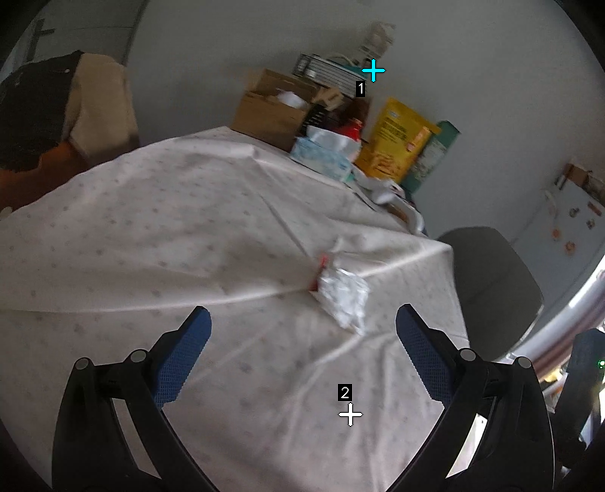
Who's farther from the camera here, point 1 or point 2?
point 1

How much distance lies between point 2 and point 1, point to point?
106.3 centimeters

